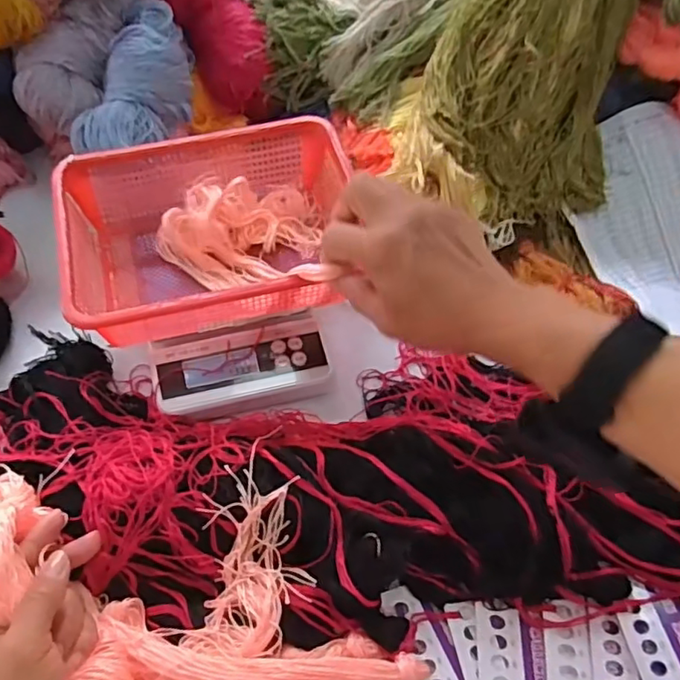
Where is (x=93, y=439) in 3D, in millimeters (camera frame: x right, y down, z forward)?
(-185, 75, 406)

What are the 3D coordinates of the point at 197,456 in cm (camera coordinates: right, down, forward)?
(-10.7, 8.8, 41.0)

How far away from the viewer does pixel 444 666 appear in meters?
0.38

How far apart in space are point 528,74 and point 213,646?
0.55 metres

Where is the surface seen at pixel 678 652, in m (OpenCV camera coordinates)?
(0.230, 0.218, 0.402)

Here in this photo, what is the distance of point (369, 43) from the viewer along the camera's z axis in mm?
655

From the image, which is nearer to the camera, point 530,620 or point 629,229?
point 530,620

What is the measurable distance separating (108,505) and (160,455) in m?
0.05

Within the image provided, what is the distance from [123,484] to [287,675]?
0.545 feet

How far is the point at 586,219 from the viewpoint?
0.62 metres

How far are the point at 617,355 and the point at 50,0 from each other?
56.7 cm

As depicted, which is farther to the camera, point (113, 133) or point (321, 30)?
point (321, 30)

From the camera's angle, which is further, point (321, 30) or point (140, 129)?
point (321, 30)

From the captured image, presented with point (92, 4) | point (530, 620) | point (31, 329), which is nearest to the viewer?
point (530, 620)

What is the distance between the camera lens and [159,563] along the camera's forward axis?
1.198ft

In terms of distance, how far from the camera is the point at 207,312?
46.6cm

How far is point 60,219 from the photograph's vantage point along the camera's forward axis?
0.46m

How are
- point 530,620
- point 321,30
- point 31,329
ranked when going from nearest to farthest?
point 530,620 → point 31,329 → point 321,30

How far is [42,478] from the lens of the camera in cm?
39.5

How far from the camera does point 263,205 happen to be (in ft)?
1.80

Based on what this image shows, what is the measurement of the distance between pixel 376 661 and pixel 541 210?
0.44 metres

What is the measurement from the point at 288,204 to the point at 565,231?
0.888 feet

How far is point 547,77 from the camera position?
0.59 metres
